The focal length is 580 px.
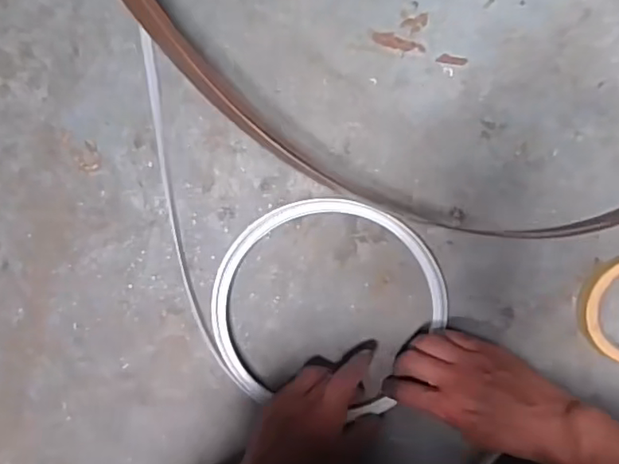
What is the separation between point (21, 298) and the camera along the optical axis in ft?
1.885

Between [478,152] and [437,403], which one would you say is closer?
[437,403]

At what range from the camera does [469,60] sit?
1.815 feet

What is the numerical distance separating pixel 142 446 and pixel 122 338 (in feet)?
0.381

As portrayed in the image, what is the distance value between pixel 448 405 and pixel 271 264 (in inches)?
8.07

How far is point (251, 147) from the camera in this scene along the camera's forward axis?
55.8cm

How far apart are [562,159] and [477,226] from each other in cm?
9.3

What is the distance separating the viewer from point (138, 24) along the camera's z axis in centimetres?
54.8

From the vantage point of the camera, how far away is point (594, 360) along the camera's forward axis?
1.860ft

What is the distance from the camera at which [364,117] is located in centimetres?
55.9

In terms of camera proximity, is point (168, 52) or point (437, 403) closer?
point (437, 403)

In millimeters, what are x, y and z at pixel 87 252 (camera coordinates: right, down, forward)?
(-224, 21, 569)

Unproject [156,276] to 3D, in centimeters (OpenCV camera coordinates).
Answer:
(-15.5, 4.5, 57.2)

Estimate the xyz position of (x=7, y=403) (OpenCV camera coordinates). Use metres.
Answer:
(-0.322, 0.183, 0.581)

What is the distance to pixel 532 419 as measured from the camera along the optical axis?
474 mm

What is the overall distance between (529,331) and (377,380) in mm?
150

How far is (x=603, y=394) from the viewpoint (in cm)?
56.7

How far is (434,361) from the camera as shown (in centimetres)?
50.4

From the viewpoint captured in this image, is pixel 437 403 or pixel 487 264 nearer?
pixel 437 403

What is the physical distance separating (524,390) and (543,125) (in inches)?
9.41

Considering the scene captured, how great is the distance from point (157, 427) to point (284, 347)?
6.22 inches
